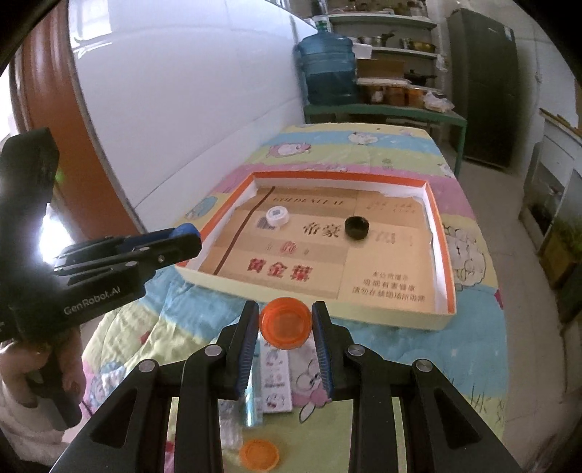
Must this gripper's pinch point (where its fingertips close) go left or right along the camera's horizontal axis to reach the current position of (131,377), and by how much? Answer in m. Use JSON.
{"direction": "left", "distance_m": 0.053}

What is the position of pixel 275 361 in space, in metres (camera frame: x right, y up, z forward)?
(-0.010, -0.095, 0.173)

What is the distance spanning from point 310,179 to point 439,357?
31.4 cm

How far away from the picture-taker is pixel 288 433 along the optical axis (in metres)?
0.133

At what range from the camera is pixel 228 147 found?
0.492 metres

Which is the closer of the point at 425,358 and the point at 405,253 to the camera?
the point at 425,358

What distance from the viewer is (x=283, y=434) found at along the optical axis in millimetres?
133

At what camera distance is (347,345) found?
0.079m

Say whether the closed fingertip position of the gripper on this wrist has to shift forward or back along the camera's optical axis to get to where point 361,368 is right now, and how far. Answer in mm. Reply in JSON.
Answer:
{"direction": "back", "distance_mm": 65}

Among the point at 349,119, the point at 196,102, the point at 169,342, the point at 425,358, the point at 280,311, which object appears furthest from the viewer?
the point at 349,119

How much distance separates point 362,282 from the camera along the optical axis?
0.732 feet

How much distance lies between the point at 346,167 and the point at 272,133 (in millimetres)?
390

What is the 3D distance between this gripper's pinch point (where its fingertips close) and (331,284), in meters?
0.110

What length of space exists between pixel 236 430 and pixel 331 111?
3.758 ft

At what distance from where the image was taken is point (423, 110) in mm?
759

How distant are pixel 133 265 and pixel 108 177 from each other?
0.258 metres

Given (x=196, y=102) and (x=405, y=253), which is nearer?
(x=405, y=253)

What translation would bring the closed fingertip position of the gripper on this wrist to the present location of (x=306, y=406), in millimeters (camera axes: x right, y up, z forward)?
(14, -91, 19)

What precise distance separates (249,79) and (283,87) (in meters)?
0.267

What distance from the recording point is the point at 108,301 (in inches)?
3.15

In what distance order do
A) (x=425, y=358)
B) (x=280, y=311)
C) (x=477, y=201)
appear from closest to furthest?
(x=280, y=311) < (x=425, y=358) < (x=477, y=201)

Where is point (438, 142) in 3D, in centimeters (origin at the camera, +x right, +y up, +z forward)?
(144.4, 101.1, 160.9)

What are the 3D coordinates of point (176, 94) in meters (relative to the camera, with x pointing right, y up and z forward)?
(-0.206, 0.290, 0.310)

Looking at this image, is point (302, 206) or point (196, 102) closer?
point (302, 206)

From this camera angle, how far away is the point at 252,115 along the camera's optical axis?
561mm

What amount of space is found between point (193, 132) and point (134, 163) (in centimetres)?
15.2

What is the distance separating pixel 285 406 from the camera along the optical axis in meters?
0.143
